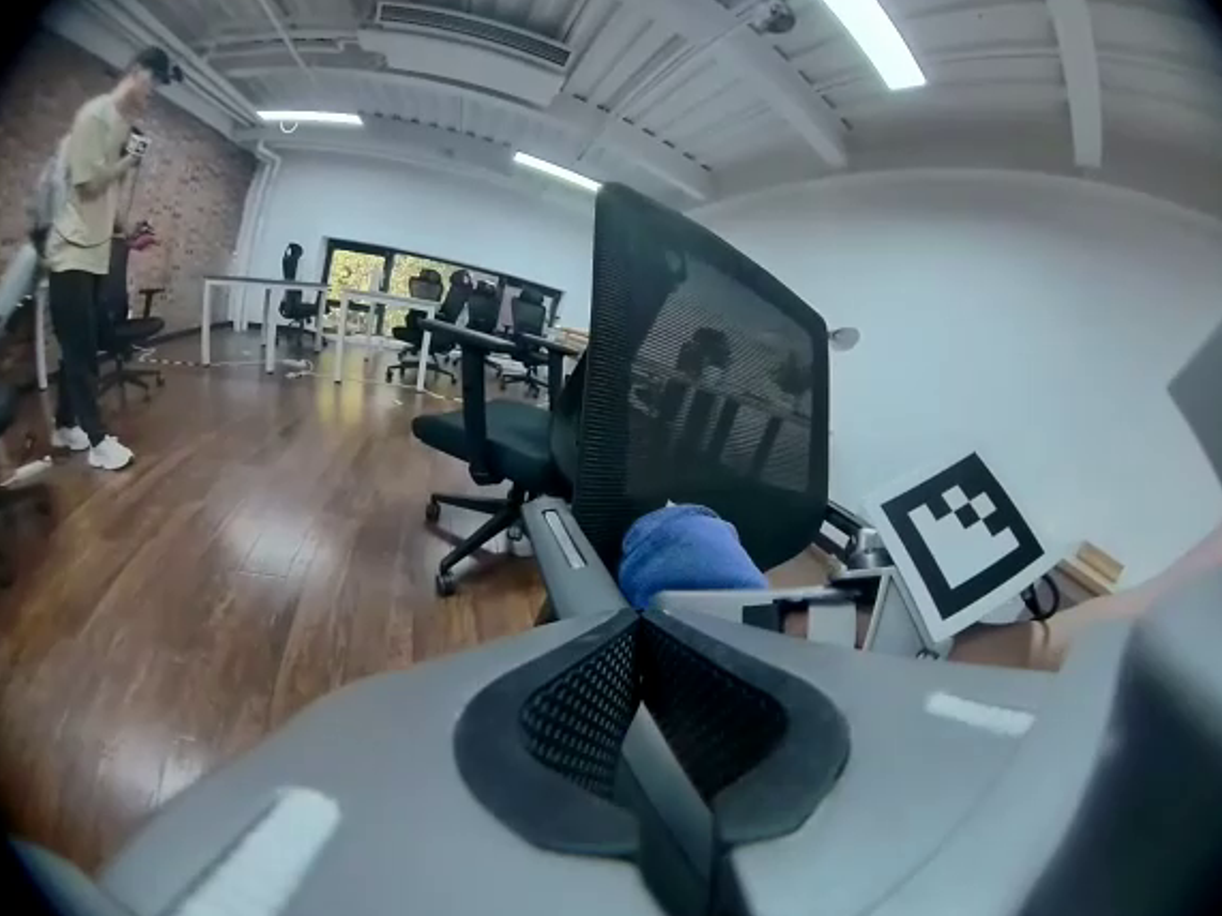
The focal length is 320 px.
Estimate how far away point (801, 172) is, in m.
2.009
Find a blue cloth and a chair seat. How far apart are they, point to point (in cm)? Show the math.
Blue cloth: at (677, 546), depth ≈ 19.4 cm
Chair seat: at (518, 431), depth ≈ 94.6 cm
Gap across the image ≈ 38.9 cm
Depth gap = 94.6 - 19.4 = 75.2 cm
Straight-line distance = sqrt(gap across the image^2 + depth gap^2) = sqrt(38.9^2 + 75.2^2) = 84.7 cm
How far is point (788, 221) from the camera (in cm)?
227.0
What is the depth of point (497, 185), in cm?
325.3
